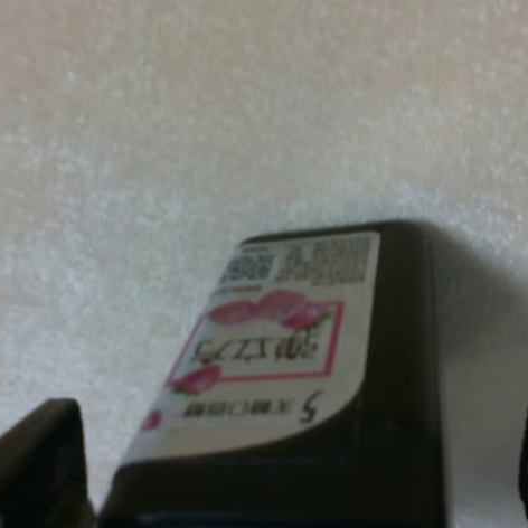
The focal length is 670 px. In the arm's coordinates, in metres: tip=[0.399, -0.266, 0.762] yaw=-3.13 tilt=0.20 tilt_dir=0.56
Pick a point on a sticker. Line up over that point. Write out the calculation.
Sticker: pixel (271, 363)
Spot straight below the gripper: (322, 329)
Offset right in the picture ≈ -0.003 m
Offset up in the picture ≈ 0.026 m, ignoring height (the point only appears below the landing spot because of the viewpoint)
Picture right, in the arm's axes = (cos(yaw), sin(yaw)) = (cos(-3.13), sin(-3.13)) = (-1.000, -0.012)
Picture up, in the arm's axes = (-sin(yaw), cos(yaw)) = (0.012, -1.000)
Move = offset right * picture right + offset up * picture up = -0.003 * (-1.000, -0.012) + 0.026 * (0.012, -1.000) = (0.003, -0.026) m
Goal = tip + move = (0.399, -0.266) + (0.003, -0.026) = (0.402, -0.292) m
Length of the move = sqrt(0.003^2 + (-0.026)^2) = 0.026 m
Lined up before moving (within 0.02 m)? 0.026 >= 0.02, so no
